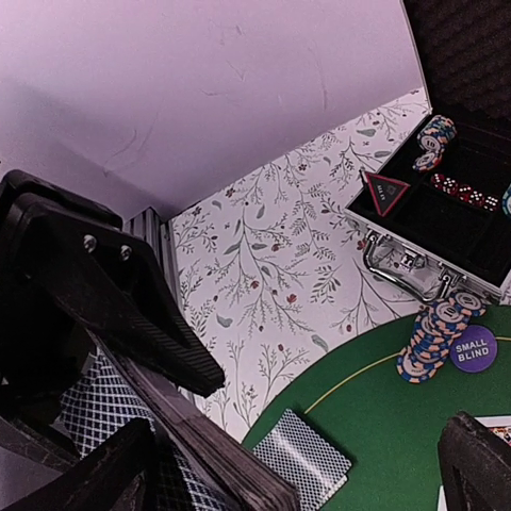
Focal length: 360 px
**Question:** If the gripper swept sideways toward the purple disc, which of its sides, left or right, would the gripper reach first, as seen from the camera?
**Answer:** left

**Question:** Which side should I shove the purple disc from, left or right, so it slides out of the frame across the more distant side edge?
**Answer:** right

